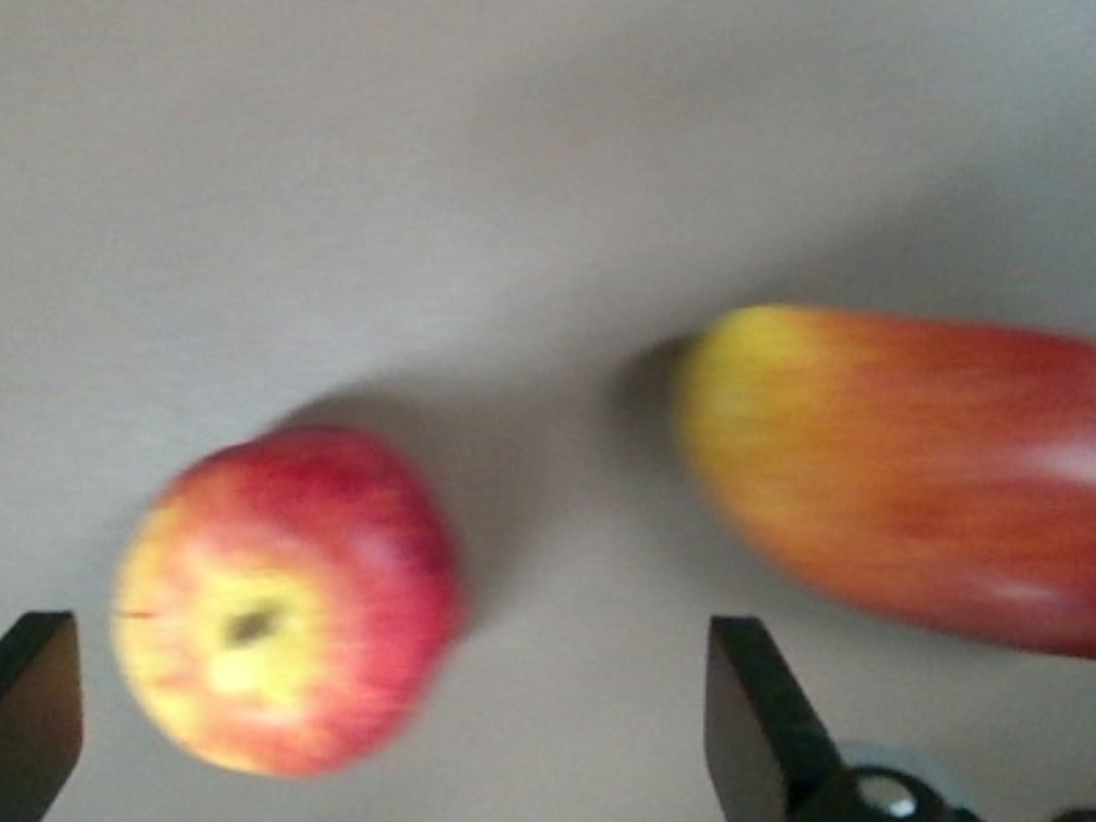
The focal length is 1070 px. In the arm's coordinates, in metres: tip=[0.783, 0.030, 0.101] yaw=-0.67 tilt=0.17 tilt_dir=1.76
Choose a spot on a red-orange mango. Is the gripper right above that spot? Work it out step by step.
Red-orange mango: pixel (984, 479)
Where the gripper would land: (444, 578)
Gap right in the image ≈ 0.103 m
Gap up in the image ≈ 0.022 m
Image right, in the arm's axes = (cos(yaw), sin(yaw)) = (cos(-0.67), sin(-0.67)) = (0.784, -0.621)
Image up, in the arm's axes = (-sin(yaw), cos(yaw)) = (0.621, 0.784)
Move = gap right × image right + gap up × image up = 0.103 × (0.784, -0.621) + 0.022 × (0.621, 0.784) = (0.094, -0.047) m
Target = tip + move = (0.783, 0.030) + (0.094, -0.047) = (0.877, -0.017) m
Length of the move = √(0.094² + (-0.047)²) = 0.105 m
Lined up (within 0.02 m)? 0.105 ≥ 0.02, so no
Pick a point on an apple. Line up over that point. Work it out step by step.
Apple: pixel (295, 603)
Where the gripper would land: (444, 578)
Gap right in the image ≈ -0.028 m
Gap up in the image ≈ -0.002 m
Image right, in the arm's axes = (cos(yaw), sin(yaw)) = (cos(-0.67), sin(-0.67)) = (0.784, -0.621)
Image up, in the arm's axes = (-sin(yaw), cos(yaw)) = (0.621, 0.784)
Move = gap right × image right + gap up × image up = -0.028 × (0.784, -0.621) + (-0.002) × (0.621, 0.784) = (-0.023, 0.016) m
Target = tip + move = (0.783, 0.030) + (-0.023, 0.016) = (0.760, 0.046) m
Length of the move = √((-0.023)² + 0.016²) = 0.028 m
Lined up before the move (within 0.02 m)? 0.028 ≥ 0.02, so no
